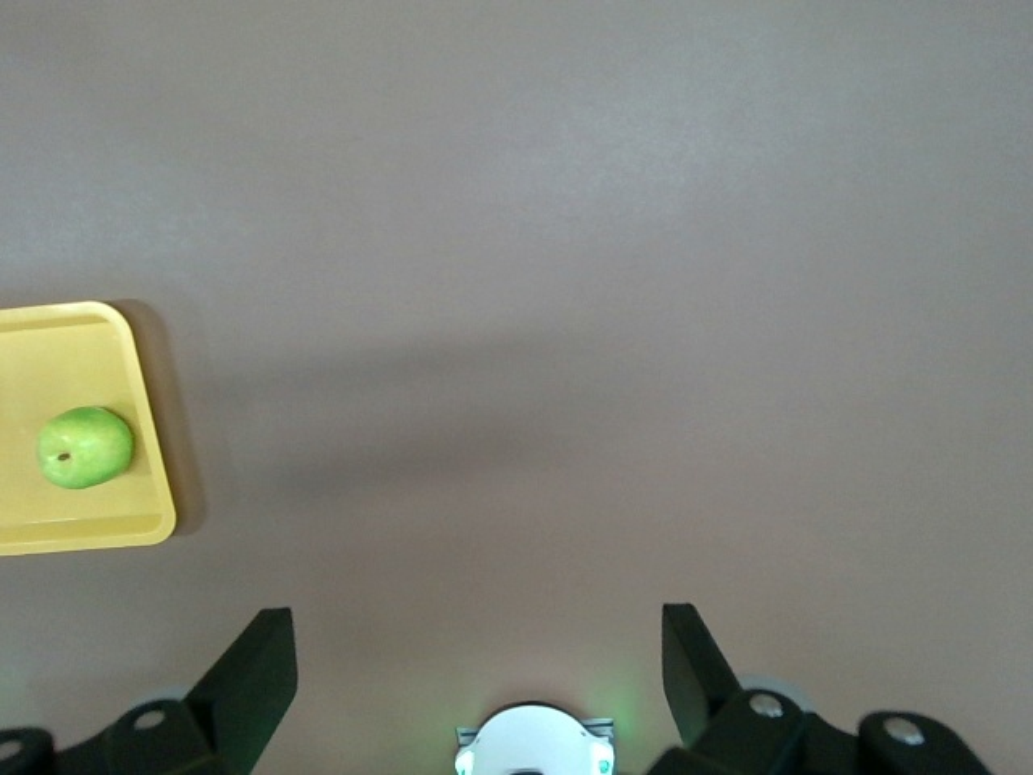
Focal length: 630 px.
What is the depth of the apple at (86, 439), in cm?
63.0
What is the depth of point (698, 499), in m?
0.66
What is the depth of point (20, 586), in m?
0.73
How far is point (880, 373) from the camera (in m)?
0.61
